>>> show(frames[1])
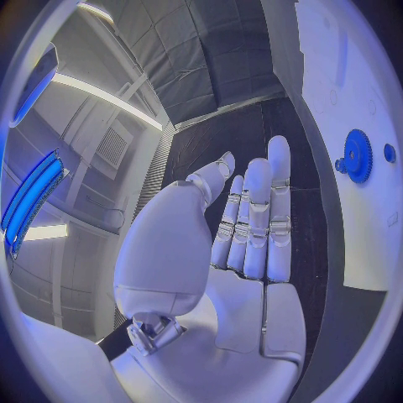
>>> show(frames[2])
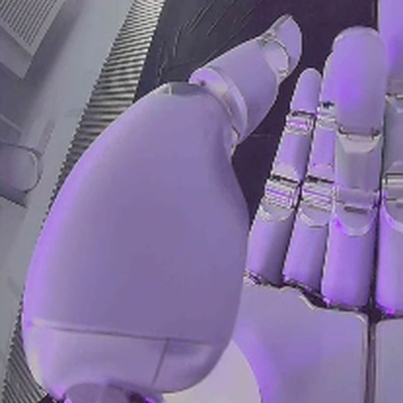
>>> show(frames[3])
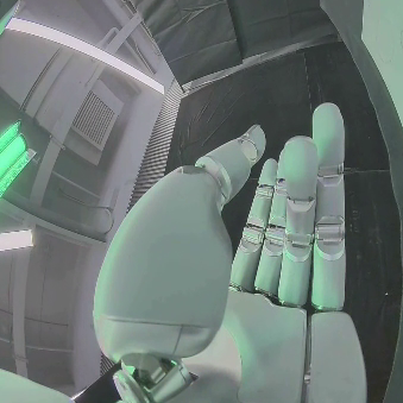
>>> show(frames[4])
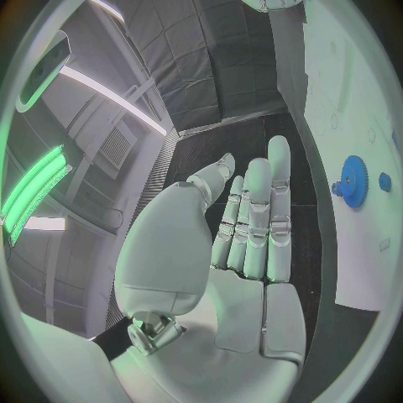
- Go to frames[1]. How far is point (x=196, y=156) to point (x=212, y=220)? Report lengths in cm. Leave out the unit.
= 56.7
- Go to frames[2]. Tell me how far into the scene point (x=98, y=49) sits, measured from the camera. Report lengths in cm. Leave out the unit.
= 160.8
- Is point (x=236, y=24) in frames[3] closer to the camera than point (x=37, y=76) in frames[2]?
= yes
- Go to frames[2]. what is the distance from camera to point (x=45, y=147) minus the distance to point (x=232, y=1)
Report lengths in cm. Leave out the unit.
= 47.3
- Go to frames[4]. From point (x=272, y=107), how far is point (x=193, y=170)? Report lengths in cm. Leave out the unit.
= 97.3
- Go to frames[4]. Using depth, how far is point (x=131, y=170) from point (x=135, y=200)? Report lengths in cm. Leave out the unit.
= 59.7
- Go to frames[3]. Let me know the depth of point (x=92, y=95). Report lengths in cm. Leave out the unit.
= 155.3
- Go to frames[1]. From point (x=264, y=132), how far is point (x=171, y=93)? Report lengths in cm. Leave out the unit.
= 102.5
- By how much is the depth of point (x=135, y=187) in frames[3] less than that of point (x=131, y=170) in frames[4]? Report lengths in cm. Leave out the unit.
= 25.2
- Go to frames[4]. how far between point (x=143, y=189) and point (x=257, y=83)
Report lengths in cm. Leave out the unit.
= 163.5
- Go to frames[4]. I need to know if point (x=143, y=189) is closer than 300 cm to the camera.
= yes
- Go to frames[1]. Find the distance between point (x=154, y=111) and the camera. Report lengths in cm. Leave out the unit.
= 204.8
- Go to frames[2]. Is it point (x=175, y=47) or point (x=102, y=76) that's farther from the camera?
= point (x=102, y=76)
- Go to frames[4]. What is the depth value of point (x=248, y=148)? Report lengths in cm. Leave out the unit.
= 89.6
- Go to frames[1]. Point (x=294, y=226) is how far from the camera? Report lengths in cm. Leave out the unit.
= 55.3
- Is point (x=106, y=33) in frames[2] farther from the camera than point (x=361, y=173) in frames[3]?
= yes
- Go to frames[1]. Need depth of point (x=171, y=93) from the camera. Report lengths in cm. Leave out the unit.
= 103.4
